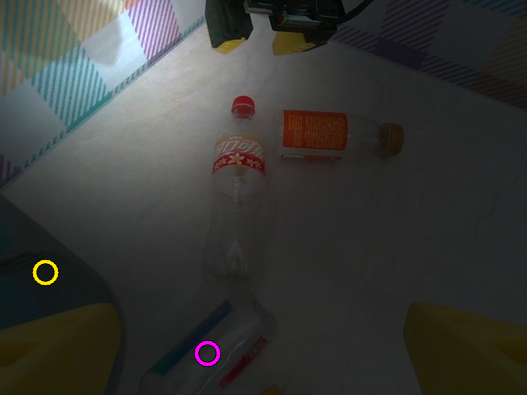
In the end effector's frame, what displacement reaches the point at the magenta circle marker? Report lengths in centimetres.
left 4.4; down 16.7; forward 12.1
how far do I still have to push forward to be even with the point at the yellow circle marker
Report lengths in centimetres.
10.1
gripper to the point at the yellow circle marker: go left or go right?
left
